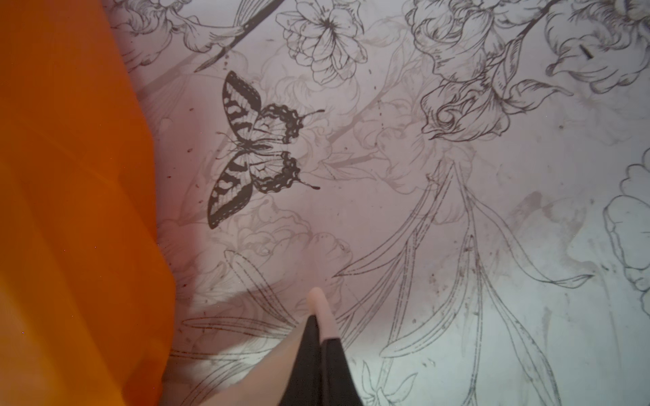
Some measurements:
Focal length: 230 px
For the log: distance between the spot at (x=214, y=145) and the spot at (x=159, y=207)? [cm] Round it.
5 centimeters
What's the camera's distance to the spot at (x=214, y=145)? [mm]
139 millimeters
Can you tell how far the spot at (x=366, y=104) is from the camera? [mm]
141 millimeters
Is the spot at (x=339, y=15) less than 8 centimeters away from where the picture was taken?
No
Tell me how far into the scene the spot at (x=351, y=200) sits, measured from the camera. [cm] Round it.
13 centimeters
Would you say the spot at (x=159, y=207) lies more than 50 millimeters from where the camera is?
Yes
